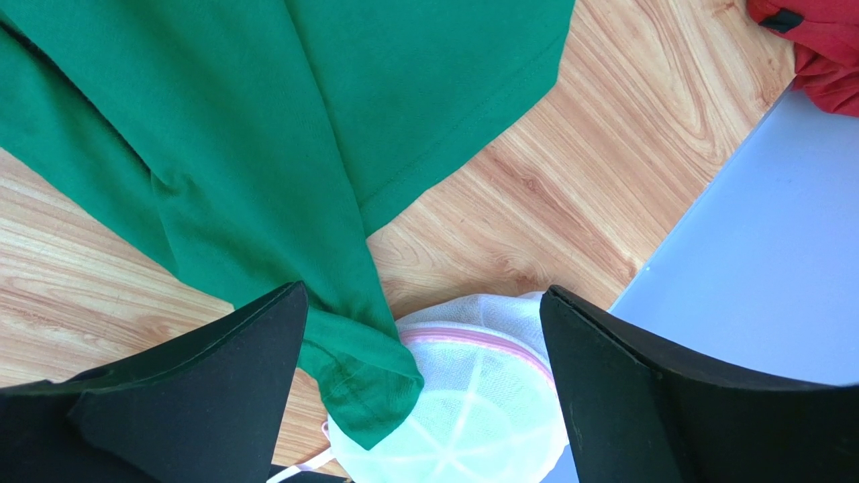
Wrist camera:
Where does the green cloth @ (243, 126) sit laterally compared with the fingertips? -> Left 82 mm
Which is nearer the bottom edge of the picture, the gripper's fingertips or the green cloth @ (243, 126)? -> The gripper's fingertips
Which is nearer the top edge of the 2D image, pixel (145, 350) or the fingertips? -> The fingertips
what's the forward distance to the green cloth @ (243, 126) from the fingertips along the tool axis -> 82 mm
